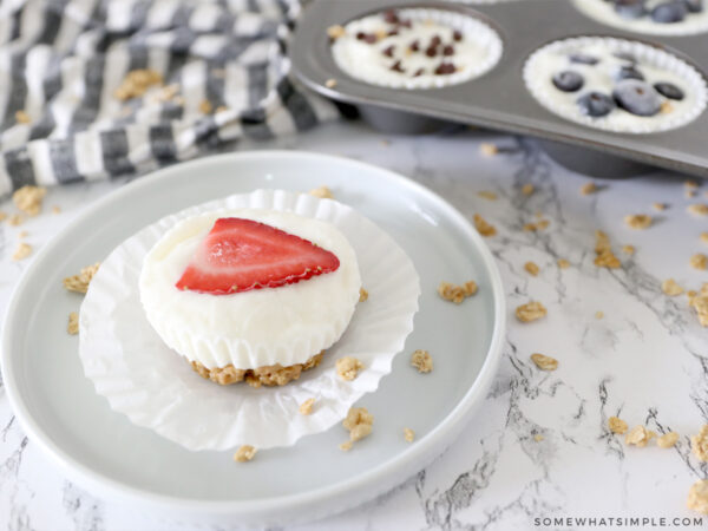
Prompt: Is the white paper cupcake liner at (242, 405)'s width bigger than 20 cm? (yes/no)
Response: No

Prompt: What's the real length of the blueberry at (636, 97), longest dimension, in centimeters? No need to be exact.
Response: Roughly 2 cm at its longest.

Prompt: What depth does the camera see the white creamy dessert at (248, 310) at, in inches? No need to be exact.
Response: 15 in from the camera.

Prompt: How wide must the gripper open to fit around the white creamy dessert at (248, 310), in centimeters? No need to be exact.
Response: The white creamy dessert at (248, 310): about 7 cm.

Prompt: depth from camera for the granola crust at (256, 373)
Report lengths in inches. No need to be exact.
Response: About 15 in from the camera.

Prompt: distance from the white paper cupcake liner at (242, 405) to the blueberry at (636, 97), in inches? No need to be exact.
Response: roughly 8 in

